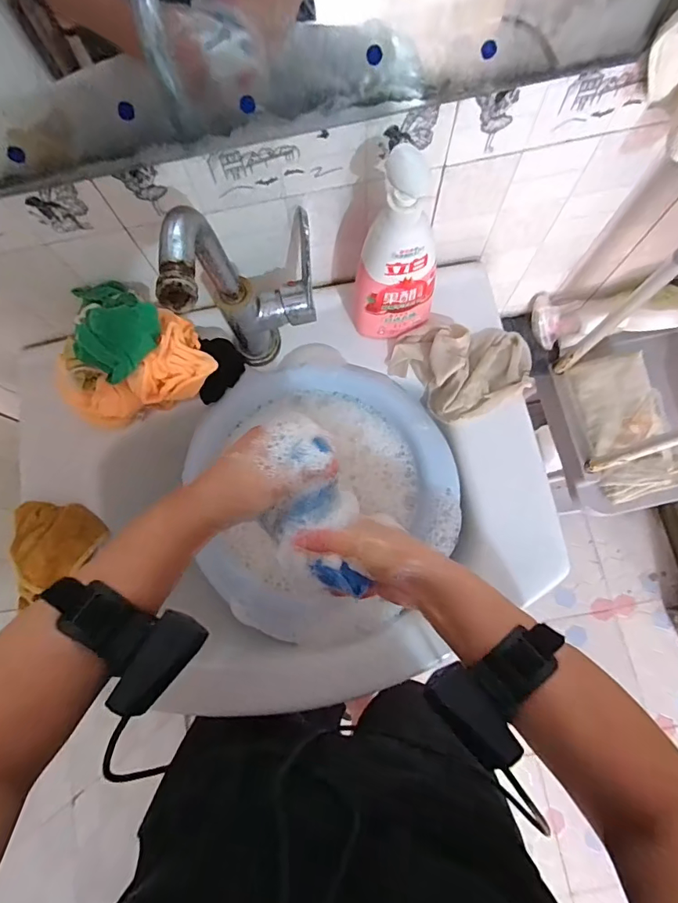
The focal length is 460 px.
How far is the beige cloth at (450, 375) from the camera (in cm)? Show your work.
Edge pixels: (387, 369), (531, 369)
True size: about 16.3 cm
Size in the image = 531 - 387 = 144 px
Distance from the camera = focal length * true size / size in the image = 460 * 16.3 / 144 = 52.1 cm
